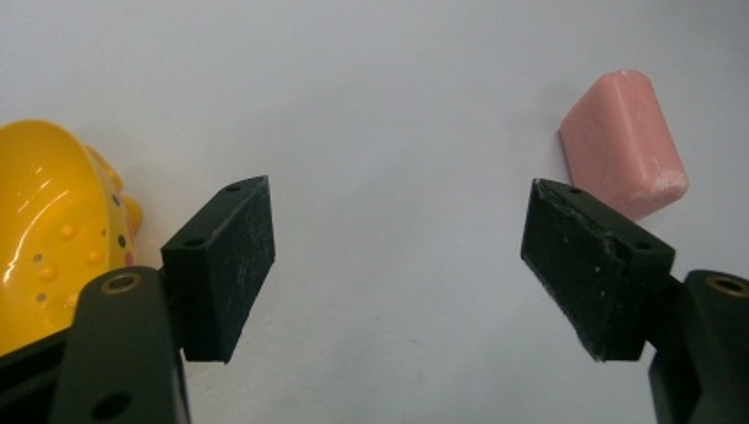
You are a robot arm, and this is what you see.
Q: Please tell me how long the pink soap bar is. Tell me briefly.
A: 7.6 cm end to end.
